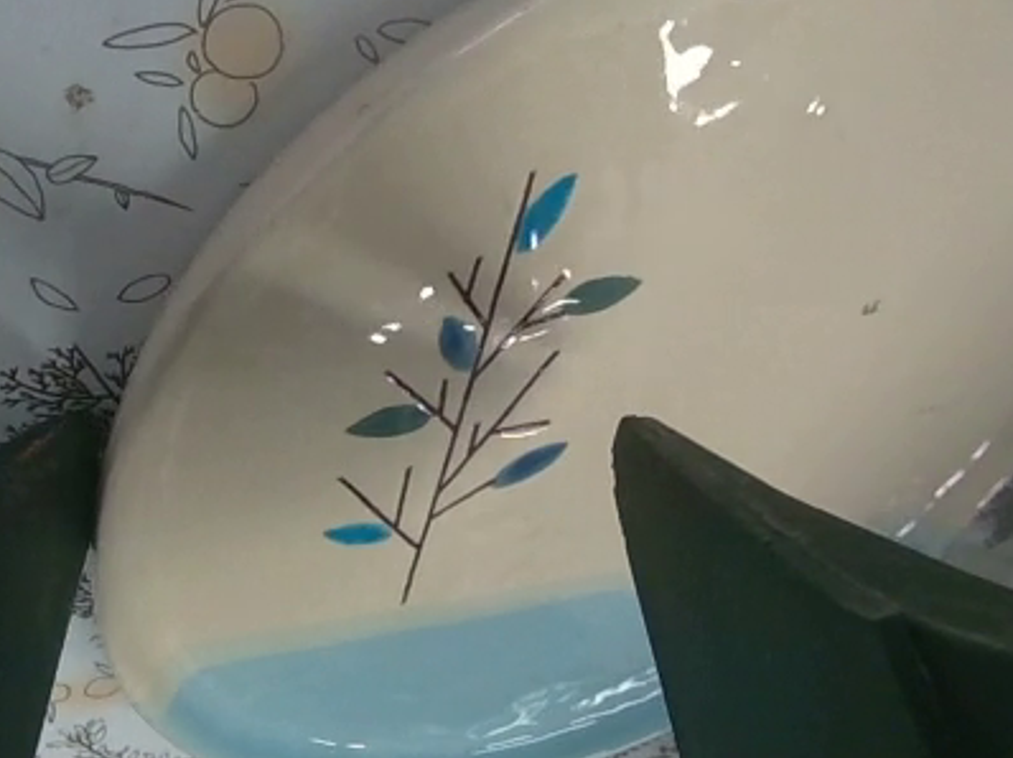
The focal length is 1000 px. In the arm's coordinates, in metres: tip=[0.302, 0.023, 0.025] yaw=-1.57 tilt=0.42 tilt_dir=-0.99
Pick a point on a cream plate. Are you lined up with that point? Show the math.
Cream plate: pixel (797, 176)
Spot straight below the gripper: (338, 407)
Error right in the picture ≈ 0.075 m
Error up in the picture ≈ 0.027 m
Picture right, in the arm's axes = (cos(yaw), sin(yaw)) = (cos(-1.57), sin(-1.57)) = (0.001, -1.000)
Picture up, in the arm's axes = (-sin(yaw), cos(yaw)) = (1.000, 0.001)
Move = error right × picture right + error up × picture up = 0.075 × (0.001, -1.000) + 0.027 × (1.000, 0.001) = (0.027, -0.075) m
New position = tip + move = (0.302, 0.023) + (0.027, -0.075) = (0.329, -0.052) m
Length of the move = √(0.027² + (-0.075)²) = 0.080 m
Lined up (within 0.02 m)? 0.080 ≥ 0.02, so no
